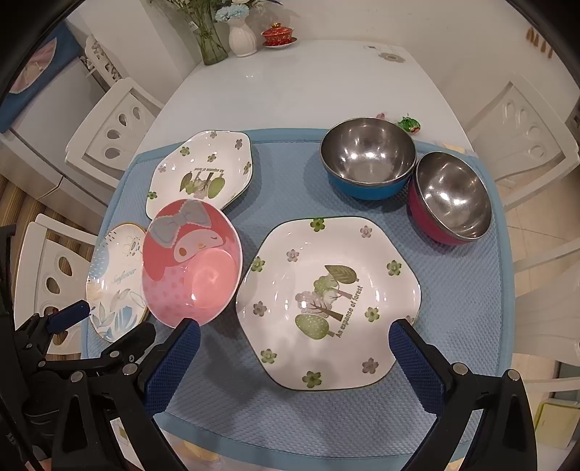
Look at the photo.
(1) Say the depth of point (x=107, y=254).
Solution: The camera is 26.4 centimeters from point (x=107, y=254).
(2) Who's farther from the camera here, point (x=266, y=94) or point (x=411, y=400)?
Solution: Point (x=266, y=94), by depth.
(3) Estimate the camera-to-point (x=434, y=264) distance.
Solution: 21.3 centimeters from the camera.
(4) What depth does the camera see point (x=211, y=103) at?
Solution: Roughly 37.7 centimeters from the viewpoint.
